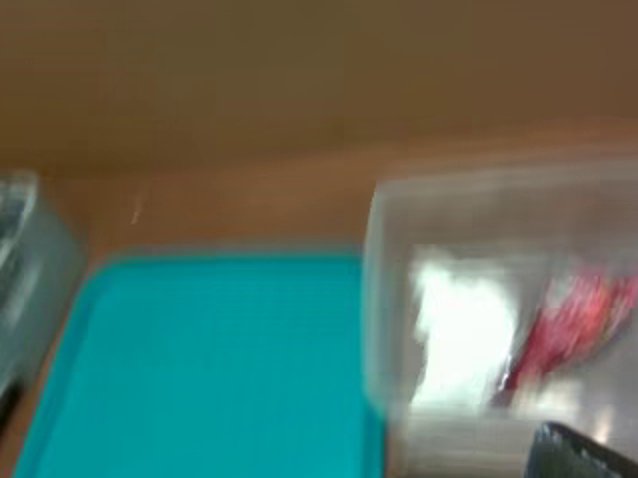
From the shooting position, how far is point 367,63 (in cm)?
61.8

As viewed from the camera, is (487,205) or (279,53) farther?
(279,53)

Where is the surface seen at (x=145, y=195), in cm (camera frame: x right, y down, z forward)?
(-20.0, -5.0, 72.4)

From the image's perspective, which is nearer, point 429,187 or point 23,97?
point 429,187

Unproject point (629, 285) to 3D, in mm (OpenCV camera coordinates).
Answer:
(224, 33, 520)

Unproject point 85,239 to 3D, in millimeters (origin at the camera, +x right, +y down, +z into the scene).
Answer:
(-263, 0, 698)

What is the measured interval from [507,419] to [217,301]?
10.96 inches

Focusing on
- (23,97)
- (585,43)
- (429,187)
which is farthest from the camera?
(23,97)

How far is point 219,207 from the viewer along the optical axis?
688mm

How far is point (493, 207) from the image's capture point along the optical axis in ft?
1.715

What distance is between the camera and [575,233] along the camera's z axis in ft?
1.777

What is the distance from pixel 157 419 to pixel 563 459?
19.74 inches

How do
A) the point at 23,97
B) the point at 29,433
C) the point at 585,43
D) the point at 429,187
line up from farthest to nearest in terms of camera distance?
the point at 23,97
the point at 585,43
the point at 29,433
the point at 429,187

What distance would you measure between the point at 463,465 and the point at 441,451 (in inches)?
0.67

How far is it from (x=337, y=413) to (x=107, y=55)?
15.96 inches

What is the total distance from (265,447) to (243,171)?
31.3cm

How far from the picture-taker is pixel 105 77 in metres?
0.646

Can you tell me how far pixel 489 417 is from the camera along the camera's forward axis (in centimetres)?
44.5

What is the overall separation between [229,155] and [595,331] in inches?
16.04

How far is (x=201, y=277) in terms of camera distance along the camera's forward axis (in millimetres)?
629

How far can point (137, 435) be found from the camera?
54.1cm

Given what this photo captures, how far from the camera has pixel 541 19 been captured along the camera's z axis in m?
0.571

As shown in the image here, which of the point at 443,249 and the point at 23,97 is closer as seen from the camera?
the point at 443,249
